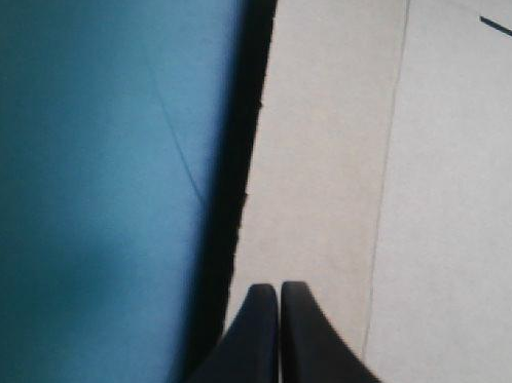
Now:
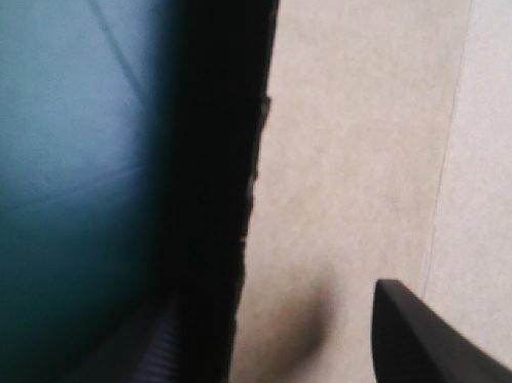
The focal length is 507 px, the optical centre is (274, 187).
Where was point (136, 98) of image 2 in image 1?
[202, 195]
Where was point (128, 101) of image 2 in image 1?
[198, 196]
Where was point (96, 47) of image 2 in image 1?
[187, 173]
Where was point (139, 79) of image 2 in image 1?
[204, 187]
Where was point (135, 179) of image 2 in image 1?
[197, 232]
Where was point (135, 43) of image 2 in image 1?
[204, 172]
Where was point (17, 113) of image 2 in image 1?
[153, 197]
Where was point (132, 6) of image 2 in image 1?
[204, 156]
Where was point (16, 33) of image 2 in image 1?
[157, 166]
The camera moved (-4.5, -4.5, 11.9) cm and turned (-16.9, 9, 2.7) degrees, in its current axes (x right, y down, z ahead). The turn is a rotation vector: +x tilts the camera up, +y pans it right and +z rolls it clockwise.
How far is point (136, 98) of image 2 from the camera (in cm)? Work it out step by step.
Same point in image 1: (202, 195)
Lens distortion: small
With the camera's turn undone = (202, 195) rotated by (16.9, -9, -2.7) degrees = (110, 45)
Parallax in y = 45 - 98 = -53 px
Pixels from centre = 45 - 187 = -142 px
Depth = (focal length * move down - pixels from centre * move ahead) / parallax = (507 * (-4.5) - (-142) * 11.9) / (-53) = (-2281.5 - (-1689.8)) / (-53) = -591.7 / (-53) = 11.2 cm
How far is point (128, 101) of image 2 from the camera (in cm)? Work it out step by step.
Same point in image 1: (198, 196)
Lens distortion: small
With the camera's turn undone = (198, 196) rotated by (16.9, -9, -2.7) degrees = (105, 46)
Parallax in y = 46 - 101 = -55 px
Pixels from centre = 46 - 187 = -141 px
Depth = (focal length * move down - pixels from centre * move ahead) / parallax = (507 * (-4.5) - (-141) * 11.9) / (-55) = (-2281.5 - (-1677.9)) / (-55) = -603.6 / (-55) = 11.0 cm
